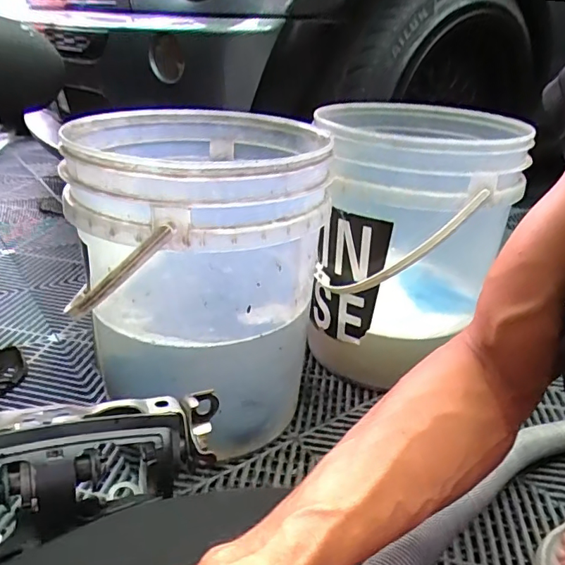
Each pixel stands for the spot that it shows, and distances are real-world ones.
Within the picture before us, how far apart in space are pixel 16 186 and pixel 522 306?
1.605 metres

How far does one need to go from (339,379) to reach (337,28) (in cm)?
63.4

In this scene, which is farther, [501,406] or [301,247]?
[301,247]

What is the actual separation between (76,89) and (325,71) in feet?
1.961

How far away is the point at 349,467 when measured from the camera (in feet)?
1.032

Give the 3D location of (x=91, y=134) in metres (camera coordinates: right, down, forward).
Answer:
(-0.224, -0.174, 0.603)

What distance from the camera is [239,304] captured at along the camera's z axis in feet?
1.773

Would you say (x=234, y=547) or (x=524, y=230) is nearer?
(x=234, y=547)

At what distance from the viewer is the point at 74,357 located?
0.816 metres

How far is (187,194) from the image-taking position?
45.2 cm

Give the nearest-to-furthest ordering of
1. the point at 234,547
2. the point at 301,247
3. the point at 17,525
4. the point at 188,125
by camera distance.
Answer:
the point at 234,547
the point at 17,525
the point at 301,247
the point at 188,125

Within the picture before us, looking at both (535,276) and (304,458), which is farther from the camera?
(304,458)

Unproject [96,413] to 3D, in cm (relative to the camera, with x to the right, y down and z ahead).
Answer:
(-14.6, 10.3, 40.4)

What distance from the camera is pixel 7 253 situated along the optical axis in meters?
1.131

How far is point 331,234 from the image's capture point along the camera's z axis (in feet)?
2.343

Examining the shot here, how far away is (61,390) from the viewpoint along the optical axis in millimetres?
739

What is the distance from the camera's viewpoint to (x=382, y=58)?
95.4cm

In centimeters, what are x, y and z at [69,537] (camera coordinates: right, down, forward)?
(-15.6, 18.7, 37.7)

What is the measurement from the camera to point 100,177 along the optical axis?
0.468 meters

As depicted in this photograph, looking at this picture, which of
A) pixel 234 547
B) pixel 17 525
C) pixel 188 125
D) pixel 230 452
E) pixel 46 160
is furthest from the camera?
pixel 46 160

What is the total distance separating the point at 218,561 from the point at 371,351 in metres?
0.499

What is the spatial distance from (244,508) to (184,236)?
240 millimetres

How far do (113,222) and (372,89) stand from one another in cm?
63.3
